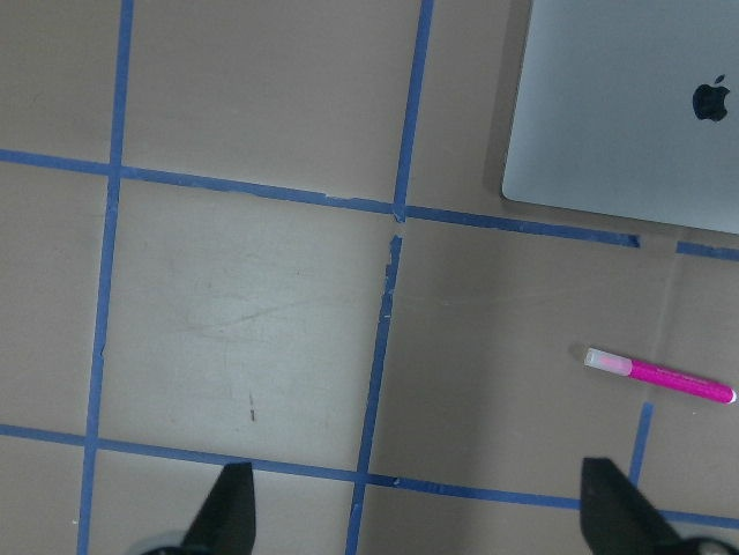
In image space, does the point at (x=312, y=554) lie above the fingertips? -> no
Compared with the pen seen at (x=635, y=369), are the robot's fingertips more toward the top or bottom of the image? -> bottom
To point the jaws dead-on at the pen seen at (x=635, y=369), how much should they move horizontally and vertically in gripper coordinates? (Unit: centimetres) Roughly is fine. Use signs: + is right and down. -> 21, 5
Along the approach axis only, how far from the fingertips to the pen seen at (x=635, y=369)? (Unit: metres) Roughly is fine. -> 0.29
